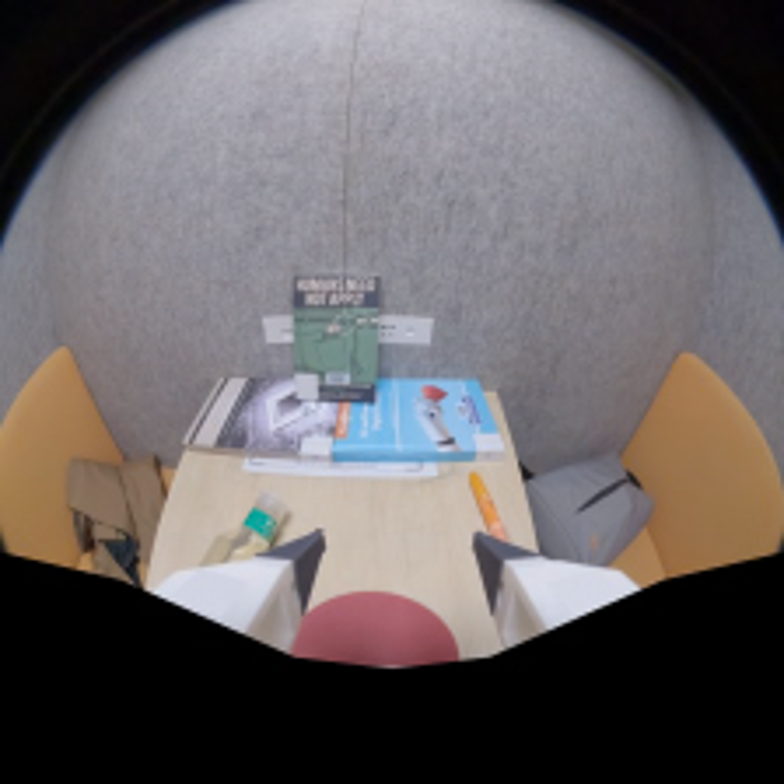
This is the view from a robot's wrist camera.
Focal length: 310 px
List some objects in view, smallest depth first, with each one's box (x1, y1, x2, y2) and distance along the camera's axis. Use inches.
- red round object: [290, 592, 458, 668], 9.6 in
- glue bottle: [203, 494, 287, 567], 11.4 in
- orange marker: [469, 472, 508, 542], 14.7 in
- green book: [294, 273, 382, 402], 18.2 in
- black and white book: [182, 378, 340, 458], 18.9 in
- gray bag: [525, 455, 654, 567], 19.0 in
- blue book: [332, 378, 504, 462], 19.2 in
- red round object: [420, 385, 448, 402], 21.3 in

